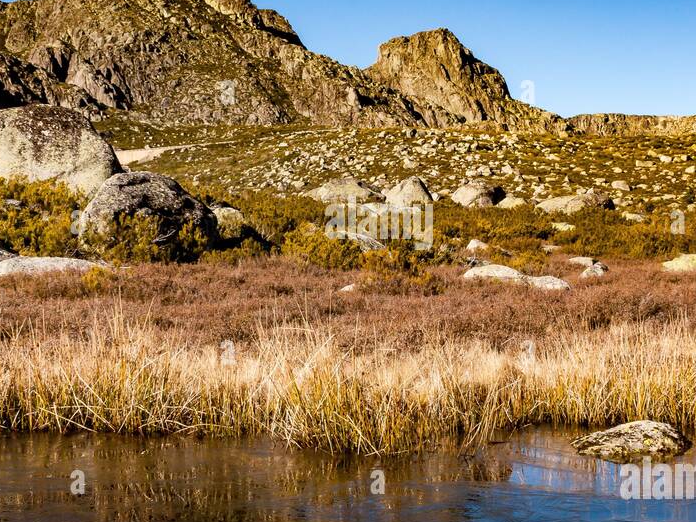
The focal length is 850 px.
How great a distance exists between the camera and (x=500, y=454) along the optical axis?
7.26 m

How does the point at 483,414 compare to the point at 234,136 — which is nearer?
the point at 483,414

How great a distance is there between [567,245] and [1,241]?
13.7m

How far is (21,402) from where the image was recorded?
8.13 m

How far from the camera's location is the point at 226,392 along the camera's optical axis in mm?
8238

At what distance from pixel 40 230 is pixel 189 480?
13168 mm

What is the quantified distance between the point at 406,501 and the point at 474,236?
17.9m

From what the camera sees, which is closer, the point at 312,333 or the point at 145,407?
the point at 145,407

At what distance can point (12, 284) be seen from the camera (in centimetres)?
1444

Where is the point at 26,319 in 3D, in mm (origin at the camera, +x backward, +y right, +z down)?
(-11294, -4182, 765)

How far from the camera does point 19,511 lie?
568 cm

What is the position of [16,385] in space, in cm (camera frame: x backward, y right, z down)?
(-824, -315, 119)

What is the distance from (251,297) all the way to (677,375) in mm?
7534

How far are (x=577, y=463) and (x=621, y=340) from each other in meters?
2.89

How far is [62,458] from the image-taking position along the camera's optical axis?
712 centimetres

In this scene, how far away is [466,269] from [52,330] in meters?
9.26

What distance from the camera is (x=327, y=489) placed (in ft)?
20.6

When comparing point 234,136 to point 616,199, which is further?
point 234,136

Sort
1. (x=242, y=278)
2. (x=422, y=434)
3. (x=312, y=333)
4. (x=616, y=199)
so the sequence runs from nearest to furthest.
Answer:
1. (x=422, y=434)
2. (x=312, y=333)
3. (x=242, y=278)
4. (x=616, y=199)

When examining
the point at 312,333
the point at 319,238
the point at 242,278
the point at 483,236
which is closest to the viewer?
the point at 312,333

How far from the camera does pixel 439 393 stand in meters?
8.03

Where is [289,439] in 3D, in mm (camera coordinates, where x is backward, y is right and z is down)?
(-7504, -509, 1566)

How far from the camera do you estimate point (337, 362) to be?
816cm
